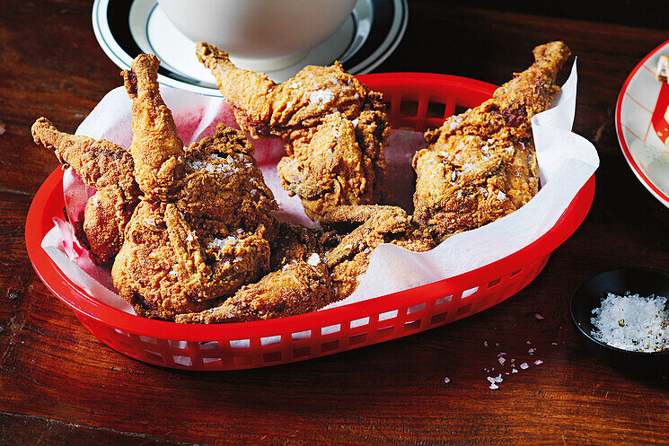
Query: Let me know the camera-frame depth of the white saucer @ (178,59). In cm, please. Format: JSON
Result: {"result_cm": 67.5}
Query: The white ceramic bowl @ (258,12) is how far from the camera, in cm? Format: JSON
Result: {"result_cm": 63.2}
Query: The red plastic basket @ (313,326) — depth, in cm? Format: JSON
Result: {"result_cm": 53.1}
